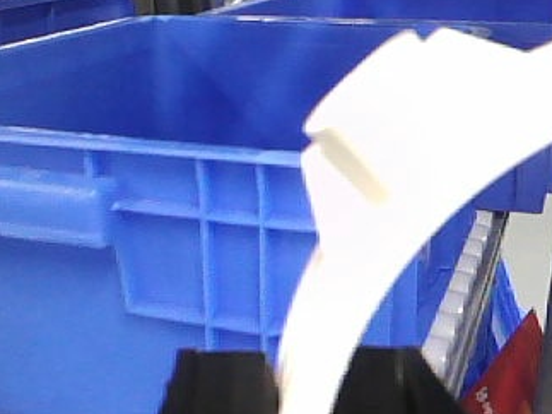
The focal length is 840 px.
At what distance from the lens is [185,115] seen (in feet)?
2.618

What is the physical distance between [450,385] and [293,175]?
0.231 metres

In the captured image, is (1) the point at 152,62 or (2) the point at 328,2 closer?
(1) the point at 152,62

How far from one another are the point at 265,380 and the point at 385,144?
0.033 m

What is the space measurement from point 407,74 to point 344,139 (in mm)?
12

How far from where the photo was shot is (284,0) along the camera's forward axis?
100.2 cm

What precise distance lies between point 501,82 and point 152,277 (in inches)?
11.81

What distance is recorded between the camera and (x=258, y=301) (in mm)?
367

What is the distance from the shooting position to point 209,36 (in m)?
0.766

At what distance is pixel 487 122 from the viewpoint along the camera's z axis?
0.315 feet

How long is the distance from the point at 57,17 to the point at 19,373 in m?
0.659

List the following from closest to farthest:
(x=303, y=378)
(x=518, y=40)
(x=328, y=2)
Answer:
(x=303, y=378), (x=518, y=40), (x=328, y=2)

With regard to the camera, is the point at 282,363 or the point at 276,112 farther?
the point at 276,112

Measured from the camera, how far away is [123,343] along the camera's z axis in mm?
405

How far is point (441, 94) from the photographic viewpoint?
10.1 cm

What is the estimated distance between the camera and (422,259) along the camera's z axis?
0.497 m

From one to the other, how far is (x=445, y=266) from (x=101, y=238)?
31.6cm

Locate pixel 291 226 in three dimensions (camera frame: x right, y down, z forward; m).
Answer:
(0.006, 0.008, 0.347)

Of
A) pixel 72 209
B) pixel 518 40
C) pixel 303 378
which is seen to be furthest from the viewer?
pixel 518 40

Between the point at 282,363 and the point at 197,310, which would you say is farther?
the point at 197,310

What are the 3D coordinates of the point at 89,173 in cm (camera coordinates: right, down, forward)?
(-8.1, -1.5, 36.9)

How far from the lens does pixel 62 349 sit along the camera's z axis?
41.8cm

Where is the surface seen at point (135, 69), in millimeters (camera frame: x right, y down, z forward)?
(-127, -125, 764)
